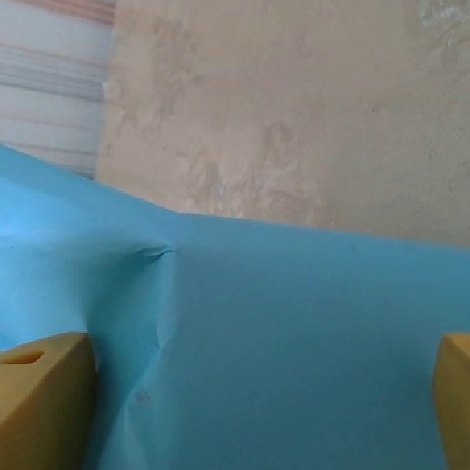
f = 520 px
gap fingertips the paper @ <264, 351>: 0.7 centimetres.
